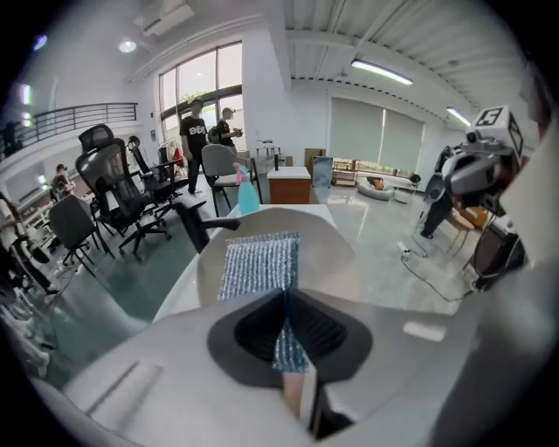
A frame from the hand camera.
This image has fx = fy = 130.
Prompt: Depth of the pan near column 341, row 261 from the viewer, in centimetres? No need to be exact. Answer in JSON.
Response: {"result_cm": 26}

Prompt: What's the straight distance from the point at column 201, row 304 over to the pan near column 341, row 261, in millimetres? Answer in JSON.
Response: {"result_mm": 277}

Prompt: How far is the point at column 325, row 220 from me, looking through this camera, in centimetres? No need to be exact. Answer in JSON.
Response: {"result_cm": 31}

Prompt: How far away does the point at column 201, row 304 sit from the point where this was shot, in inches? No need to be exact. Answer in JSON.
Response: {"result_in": 7}

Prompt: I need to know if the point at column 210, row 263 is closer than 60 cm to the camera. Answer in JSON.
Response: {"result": true}

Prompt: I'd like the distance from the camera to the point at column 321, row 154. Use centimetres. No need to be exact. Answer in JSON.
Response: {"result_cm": 352}

